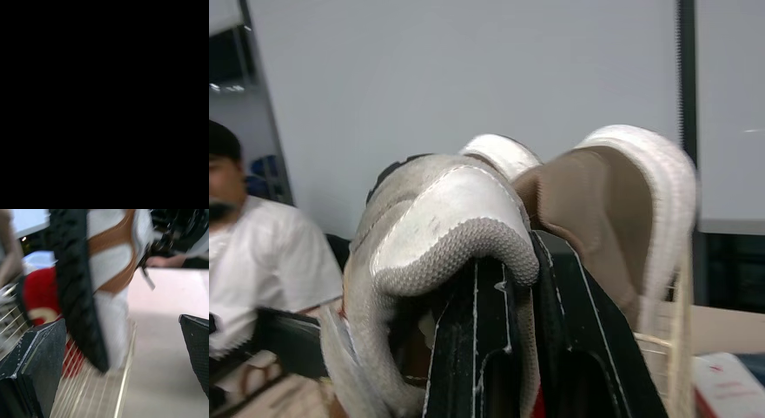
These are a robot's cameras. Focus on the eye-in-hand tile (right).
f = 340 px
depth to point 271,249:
86.7cm.
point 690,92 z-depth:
66.2cm.
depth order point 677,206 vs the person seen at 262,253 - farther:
The person seen at 262,253.
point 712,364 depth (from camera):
37.9cm.
